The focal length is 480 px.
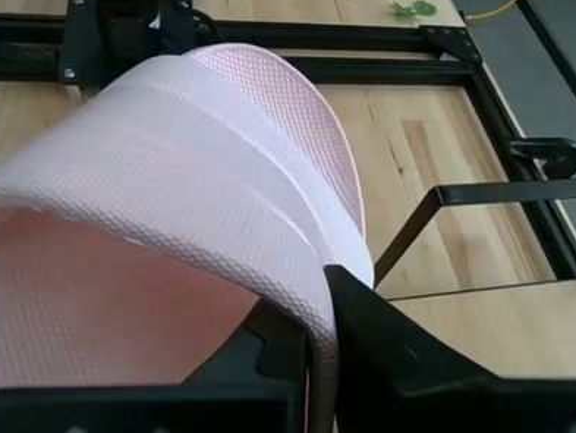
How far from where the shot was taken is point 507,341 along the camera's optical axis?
0.330 meters

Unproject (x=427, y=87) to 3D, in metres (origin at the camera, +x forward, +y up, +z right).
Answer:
(0.530, 0.144, 0.155)

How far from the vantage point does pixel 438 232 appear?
42.9 cm

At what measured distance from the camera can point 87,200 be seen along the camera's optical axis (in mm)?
83

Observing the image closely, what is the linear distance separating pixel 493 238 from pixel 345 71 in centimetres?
22.5

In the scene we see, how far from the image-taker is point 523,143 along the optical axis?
46.2 cm

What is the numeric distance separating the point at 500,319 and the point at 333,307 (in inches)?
11.60

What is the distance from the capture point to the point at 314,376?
0.271ft

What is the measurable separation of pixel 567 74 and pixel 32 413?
2432mm

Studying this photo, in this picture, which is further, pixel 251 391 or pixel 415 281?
pixel 415 281

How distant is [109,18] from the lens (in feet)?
1.326

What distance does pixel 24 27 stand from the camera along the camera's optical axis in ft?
1.481

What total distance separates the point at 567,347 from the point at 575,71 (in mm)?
2144

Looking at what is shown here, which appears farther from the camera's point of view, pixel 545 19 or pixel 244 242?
pixel 545 19

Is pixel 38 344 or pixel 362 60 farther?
pixel 362 60

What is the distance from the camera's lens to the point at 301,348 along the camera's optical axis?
0.069 metres

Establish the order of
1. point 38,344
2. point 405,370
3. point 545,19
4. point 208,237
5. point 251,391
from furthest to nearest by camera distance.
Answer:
point 545,19
point 38,344
point 208,237
point 405,370
point 251,391

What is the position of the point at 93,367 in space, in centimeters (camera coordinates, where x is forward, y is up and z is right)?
(12.6, -4.0, -5.2)

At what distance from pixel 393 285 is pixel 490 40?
2.053 meters

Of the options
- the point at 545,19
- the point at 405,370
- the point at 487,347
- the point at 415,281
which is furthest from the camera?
the point at 545,19

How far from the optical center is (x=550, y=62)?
2080 mm

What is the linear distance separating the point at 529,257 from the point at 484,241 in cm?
4.2

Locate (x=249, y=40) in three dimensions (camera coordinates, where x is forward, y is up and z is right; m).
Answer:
(0.506, 0.189, -0.041)
